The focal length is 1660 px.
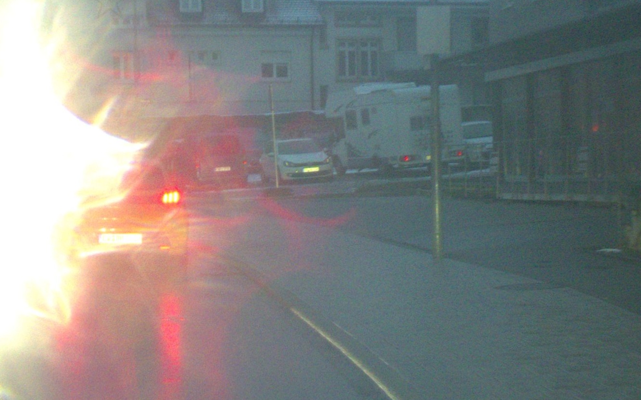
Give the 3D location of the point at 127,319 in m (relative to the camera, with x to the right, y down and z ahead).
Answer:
(-2.23, 1.37, 19.16)

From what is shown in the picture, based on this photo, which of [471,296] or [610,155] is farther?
[610,155]

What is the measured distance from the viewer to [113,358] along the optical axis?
19105mm

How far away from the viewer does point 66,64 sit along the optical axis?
72.1m

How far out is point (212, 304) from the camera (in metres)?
19.4

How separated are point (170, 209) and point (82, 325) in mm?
1667

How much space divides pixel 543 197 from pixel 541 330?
2055cm

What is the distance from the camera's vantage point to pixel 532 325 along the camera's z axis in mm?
13486

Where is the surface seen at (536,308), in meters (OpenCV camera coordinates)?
(1.88, 0.94, 14.54)

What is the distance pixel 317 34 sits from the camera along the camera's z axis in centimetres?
7568

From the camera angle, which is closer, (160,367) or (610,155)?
(160,367)

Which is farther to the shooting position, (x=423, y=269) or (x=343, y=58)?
(x=343, y=58)

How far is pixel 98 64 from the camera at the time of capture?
238ft

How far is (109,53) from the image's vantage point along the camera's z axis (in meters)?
72.7

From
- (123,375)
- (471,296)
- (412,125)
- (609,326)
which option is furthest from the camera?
(412,125)

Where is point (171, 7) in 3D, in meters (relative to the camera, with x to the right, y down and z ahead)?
(-6.65, -8.59, 74.15)

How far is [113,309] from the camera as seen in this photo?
753 inches

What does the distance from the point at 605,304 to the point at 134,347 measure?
637cm

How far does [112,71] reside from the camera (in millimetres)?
72771

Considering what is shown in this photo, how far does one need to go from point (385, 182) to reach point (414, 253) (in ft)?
77.1

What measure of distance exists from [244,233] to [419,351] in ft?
24.4

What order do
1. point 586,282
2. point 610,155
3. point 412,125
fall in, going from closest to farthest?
point 586,282 → point 610,155 → point 412,125

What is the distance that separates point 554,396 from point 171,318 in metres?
9.90
